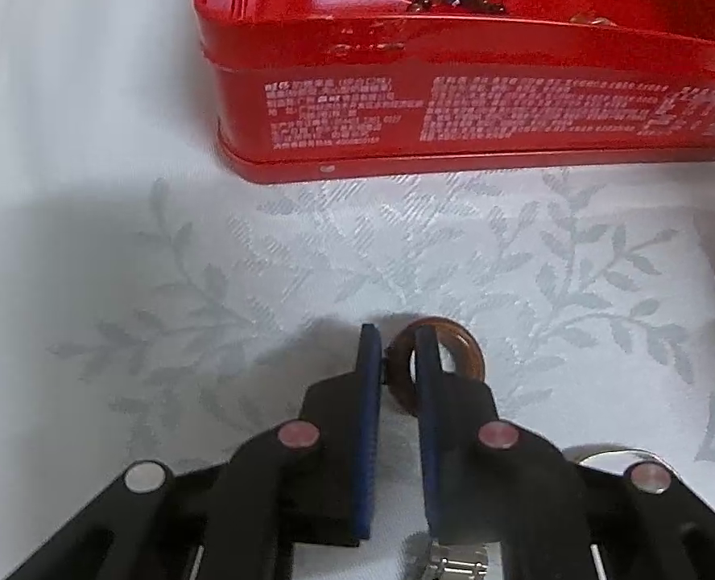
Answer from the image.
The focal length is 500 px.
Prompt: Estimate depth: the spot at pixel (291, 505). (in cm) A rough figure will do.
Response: 7 centimeters

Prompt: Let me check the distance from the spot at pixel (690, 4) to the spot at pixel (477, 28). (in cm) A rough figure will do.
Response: 21 centimeters

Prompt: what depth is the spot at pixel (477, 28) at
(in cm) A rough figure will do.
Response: 10 centimeters

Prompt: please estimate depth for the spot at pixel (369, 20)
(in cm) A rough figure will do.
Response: 10 centimeters

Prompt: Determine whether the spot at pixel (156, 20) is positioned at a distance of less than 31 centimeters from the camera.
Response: yes

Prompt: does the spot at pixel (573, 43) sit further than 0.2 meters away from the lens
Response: no

